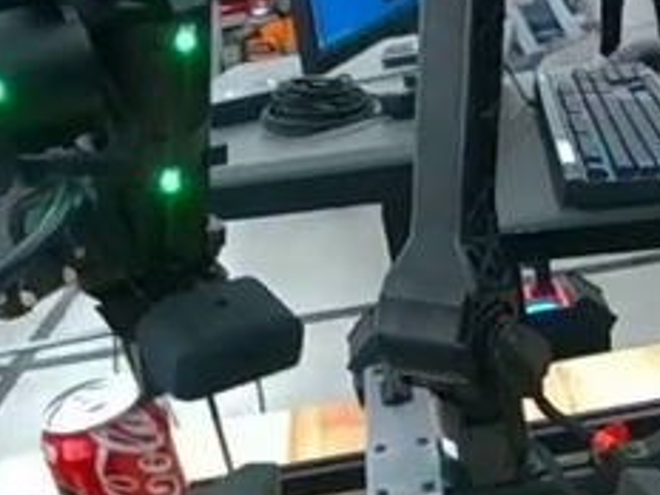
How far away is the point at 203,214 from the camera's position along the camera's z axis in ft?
1.331

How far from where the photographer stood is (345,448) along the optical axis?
2.238 ft

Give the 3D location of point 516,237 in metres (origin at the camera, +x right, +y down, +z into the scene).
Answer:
(0.174, -0.008, 0.857)

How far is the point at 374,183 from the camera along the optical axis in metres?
0.922

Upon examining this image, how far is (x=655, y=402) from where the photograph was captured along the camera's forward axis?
2.084 feet

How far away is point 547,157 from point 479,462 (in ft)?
1.651

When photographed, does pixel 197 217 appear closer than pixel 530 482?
Yes

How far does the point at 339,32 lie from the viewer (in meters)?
0.862

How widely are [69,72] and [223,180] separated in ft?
2.074

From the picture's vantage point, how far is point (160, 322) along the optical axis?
37.3 centimetres

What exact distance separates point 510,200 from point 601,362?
0.240 meters

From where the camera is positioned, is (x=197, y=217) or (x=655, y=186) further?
(x=655, y=186)

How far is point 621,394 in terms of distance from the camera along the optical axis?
0.670 meters

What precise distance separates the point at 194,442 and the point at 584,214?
1.353 ft

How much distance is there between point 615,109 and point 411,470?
601mm

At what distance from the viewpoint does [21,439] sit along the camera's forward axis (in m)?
2.611

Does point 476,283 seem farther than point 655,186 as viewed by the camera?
No

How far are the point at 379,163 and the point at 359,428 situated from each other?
0.996 feet

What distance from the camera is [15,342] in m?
3.270

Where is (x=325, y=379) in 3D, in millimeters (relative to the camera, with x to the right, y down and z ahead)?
(-10, 368, 2530)

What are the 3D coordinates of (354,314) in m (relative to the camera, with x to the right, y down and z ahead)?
(0.077, 0.212, 2.860)

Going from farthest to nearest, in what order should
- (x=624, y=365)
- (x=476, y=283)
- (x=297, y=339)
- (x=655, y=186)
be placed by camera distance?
(x=655, y=186) → (x=624, y=365) → (x=476, y=283) → (x=297, y=339)

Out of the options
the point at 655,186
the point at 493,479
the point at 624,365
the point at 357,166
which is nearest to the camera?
the point at 493,479
